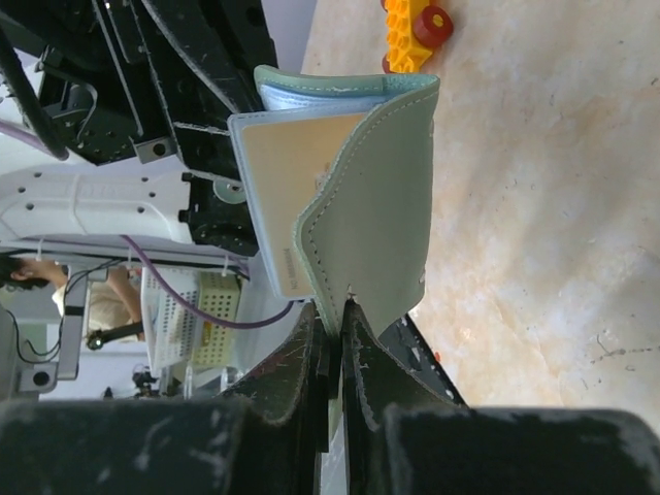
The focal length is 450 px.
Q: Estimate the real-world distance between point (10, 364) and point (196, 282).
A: approx. 33.3 centimetres
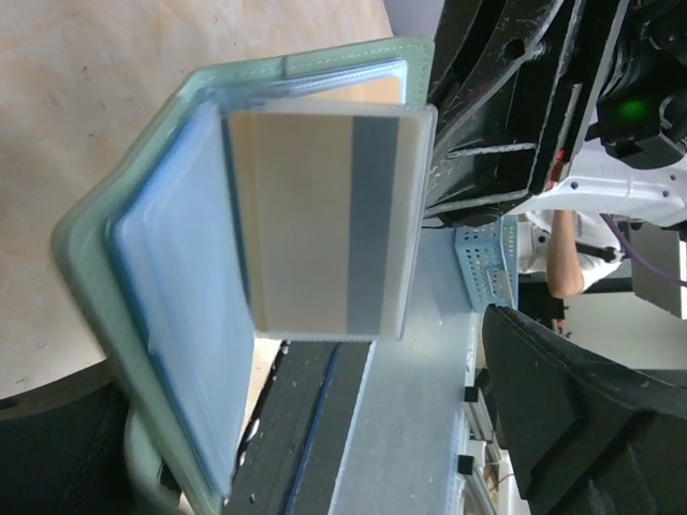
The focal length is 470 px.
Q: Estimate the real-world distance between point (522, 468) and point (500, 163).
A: approx. 14.1 centimetres
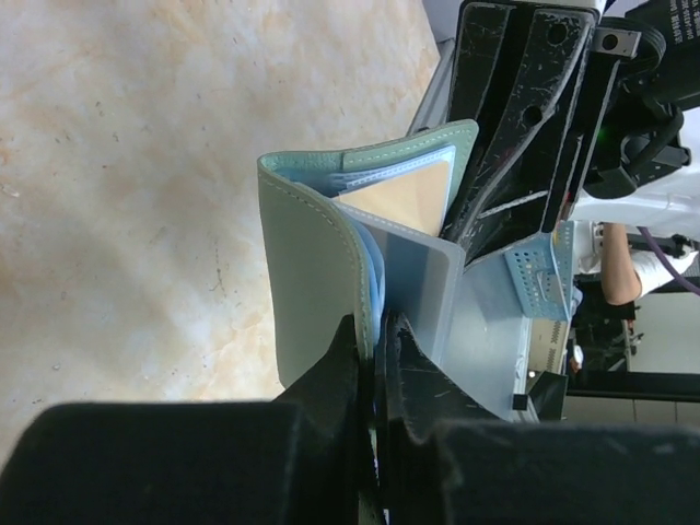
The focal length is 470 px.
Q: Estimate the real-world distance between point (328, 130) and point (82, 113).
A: approx. 19.9 centimetres
